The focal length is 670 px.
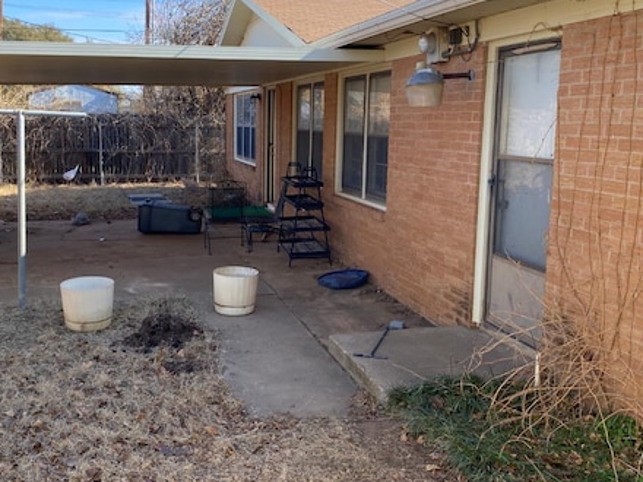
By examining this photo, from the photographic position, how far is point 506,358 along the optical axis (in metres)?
4.48

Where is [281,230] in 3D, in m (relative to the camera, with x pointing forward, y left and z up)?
(8.87, 0.54, 0.15)

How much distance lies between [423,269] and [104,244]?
17.9 ft

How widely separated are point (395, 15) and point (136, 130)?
1360 centimetres

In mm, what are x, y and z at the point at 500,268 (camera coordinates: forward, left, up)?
(5160, -1348, -202)

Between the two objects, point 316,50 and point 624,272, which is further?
point 316,50

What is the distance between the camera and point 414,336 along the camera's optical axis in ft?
17.1

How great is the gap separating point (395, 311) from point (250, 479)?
3246 mm

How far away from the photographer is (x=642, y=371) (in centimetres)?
370

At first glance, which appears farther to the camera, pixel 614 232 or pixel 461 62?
pixel 461 62

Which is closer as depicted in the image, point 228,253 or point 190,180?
point 228,253

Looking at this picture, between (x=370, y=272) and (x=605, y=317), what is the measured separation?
3.65 m

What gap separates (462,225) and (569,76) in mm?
1618

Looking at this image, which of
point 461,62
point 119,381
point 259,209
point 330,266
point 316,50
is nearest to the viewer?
point 119,381

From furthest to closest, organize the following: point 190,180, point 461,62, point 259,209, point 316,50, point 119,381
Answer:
point 190,180
point 259,209
point 316,50
point 461,62
point 119,381

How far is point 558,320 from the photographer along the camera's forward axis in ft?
13.7

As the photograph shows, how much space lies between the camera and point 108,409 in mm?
4096

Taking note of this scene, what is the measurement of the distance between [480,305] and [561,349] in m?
1.36

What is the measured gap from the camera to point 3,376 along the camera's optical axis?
15.0ft

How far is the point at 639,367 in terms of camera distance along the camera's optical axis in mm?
3722

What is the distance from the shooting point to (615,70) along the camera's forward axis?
3.80 m

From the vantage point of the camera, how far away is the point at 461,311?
18.2 ft

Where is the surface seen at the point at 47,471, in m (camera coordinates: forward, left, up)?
(3.38, 1.40, -1.18)
